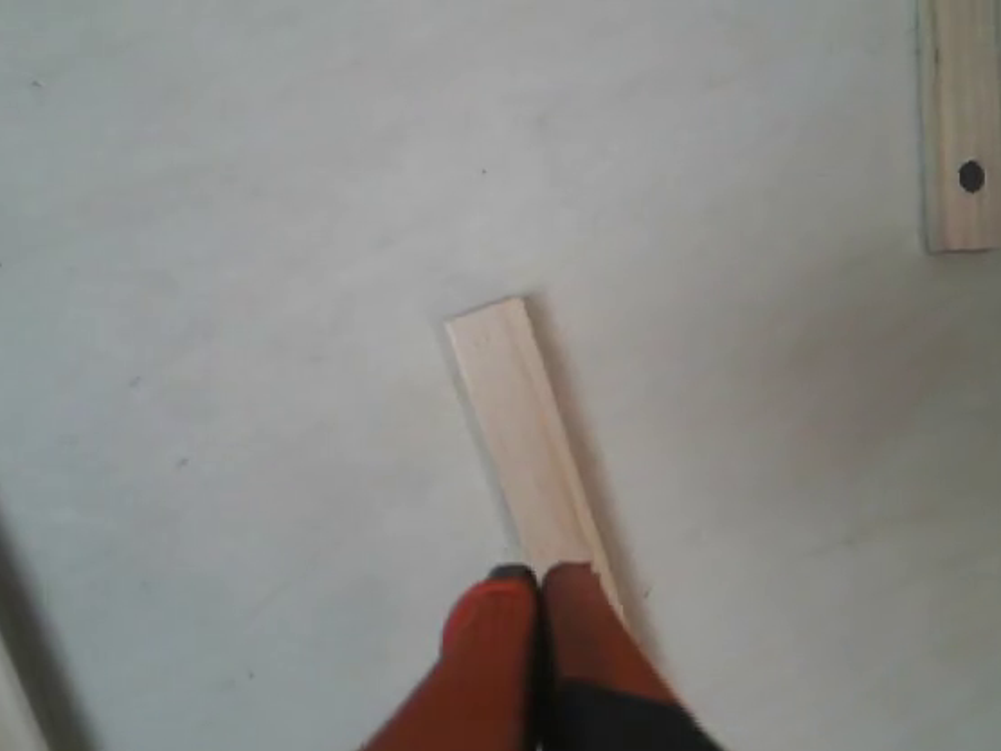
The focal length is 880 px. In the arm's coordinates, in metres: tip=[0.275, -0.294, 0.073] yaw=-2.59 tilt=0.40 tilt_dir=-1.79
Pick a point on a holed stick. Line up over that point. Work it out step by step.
Holed stick: at (962, 108)
Going straight down, the gripper lands at: (442, 513)
Gap right in the image ~ 0.123 m
Gap up in the image ~ 0.092 m
Image right, in the arm's axes = (cos(yaw), sin(yaw)) = (cos(-2.59), sin(-2.59)) = (-0.852, -0.524)
Image up, in the arm's axes = (-sin(yaw), cos(yaw)) = (0.524, -0.852)
Move = gap right * image right + gap up * image up = 0.123 * (-0.852, -0.524) + 0.092 * (0.524, -0.852) = (-0.057, -0.143) m
Goal = tip + move = (0.275, -0.294) + (-0.057, -0.143) = (0.218, -0.437) m
Length of the move = sqrt((-0.057)**2 + (-0.143)**2) = 0.154 m
Lined up before the move (within 0.02 m)? 0.154 >= 0.02, so no
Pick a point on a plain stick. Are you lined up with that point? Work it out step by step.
Plain stick: at (523, 422)
Going straight down, the gripper lands at: (442, 513)
Gap right in the image ~ 0.018 m
Gap up in the image ~ 0.020 m
Image right, in the arm's axes = (cos(yaw), sin(yaw)) = (cos(-2.59), sin(-2.59)) = (-0.852, -0.524)
Image up, in the arm's axes = (-sin(yaw), cos(yaw)) = (0.524, -0.852)
Move = gap right * image right + gap up * image up = 0.018 * (-0.852, -0.524) + 0.020 * (0.524, -0.852) = (-0.005, -0.026) m
Goal = tip + move = (0.275, -0.294) + (-0.005, -0.026) = (0.270, -0.320) m
Length of the move = sqrt((-0.005)**2 + (-0.026)**2) = 0.026 m
Lined up (within 0.02 m)? 0.026 >= 0.02, so no
